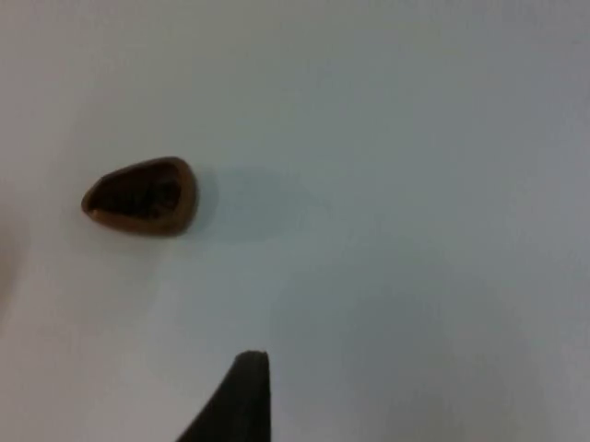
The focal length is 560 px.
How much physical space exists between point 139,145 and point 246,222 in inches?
5.52

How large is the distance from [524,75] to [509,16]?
8.6 centimetres

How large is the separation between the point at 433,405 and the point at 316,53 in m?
0.359

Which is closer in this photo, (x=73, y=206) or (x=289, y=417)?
(x=289, y=417)

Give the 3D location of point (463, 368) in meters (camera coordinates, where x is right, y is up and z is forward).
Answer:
(0.112, -0.087, 0.374)

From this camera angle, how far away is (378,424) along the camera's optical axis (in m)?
0.362

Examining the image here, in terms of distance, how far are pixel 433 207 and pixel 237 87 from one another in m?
0.230

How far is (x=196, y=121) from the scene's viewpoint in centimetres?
53.0

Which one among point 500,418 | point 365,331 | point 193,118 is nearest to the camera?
point 500,418

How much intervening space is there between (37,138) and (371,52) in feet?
1.091

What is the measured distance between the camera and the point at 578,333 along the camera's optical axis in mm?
376

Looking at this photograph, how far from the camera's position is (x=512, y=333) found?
1.253 feet

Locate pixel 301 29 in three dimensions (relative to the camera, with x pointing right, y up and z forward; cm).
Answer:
(0.8, 21.6, 58.6)

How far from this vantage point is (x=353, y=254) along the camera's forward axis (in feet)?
1.417

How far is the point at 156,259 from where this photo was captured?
0.451 m

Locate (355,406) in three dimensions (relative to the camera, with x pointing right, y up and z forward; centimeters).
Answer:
(4.0, -11.1, 37.0)

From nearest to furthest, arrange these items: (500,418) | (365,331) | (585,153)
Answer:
(500,418), (365,331), (585,153)

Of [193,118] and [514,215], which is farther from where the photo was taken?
[193,118]

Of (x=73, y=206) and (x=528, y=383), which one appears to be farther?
(x=73, y=206)

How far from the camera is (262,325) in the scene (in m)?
0.409

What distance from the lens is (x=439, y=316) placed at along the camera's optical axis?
0.396 metres

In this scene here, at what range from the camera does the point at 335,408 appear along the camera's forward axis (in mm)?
371

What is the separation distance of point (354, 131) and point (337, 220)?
0.319ft
